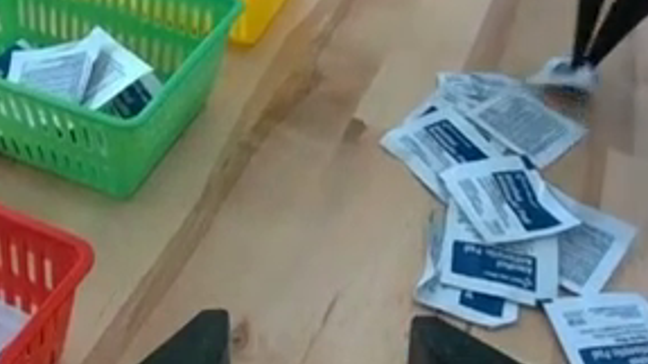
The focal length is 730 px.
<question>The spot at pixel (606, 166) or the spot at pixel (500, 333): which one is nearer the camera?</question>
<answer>the spot at pixel (500, 333)</answer>
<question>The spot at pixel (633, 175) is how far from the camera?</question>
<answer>~392 mm</answer>
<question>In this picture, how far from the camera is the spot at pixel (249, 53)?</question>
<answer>~425 mm</answer>
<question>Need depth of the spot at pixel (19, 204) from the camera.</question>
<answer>~315 mm</answer>
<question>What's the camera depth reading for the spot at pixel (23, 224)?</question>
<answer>~236 mm</answer>
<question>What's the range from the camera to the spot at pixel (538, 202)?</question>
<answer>~352 mm</answer>
